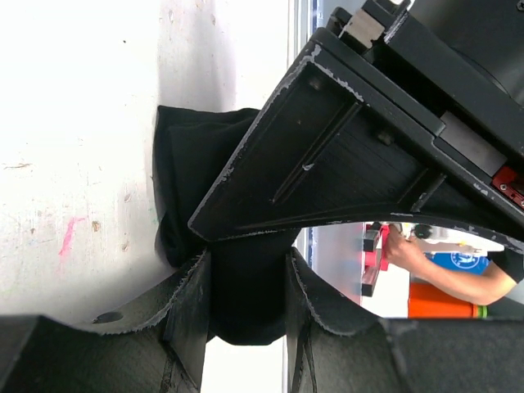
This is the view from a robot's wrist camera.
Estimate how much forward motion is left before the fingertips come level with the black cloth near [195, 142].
2.4 centimeters.
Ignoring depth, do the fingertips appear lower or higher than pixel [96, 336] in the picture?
Higher.
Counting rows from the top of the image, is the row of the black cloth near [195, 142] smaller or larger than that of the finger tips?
Smaller.
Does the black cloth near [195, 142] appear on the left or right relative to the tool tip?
Left.
